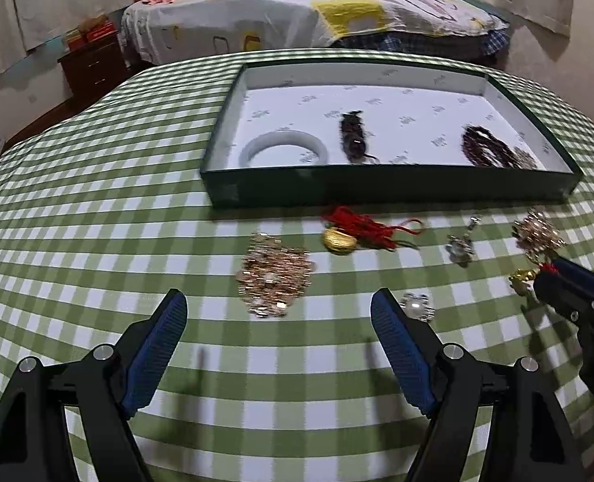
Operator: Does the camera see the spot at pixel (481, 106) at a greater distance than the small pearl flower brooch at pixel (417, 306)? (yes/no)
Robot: yes
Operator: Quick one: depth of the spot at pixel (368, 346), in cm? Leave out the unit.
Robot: 14.0
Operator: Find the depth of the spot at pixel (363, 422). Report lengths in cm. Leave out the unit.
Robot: 11.7
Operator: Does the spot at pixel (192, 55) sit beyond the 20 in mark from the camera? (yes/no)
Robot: yes
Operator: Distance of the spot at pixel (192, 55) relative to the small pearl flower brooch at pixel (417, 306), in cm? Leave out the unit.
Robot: 117.9
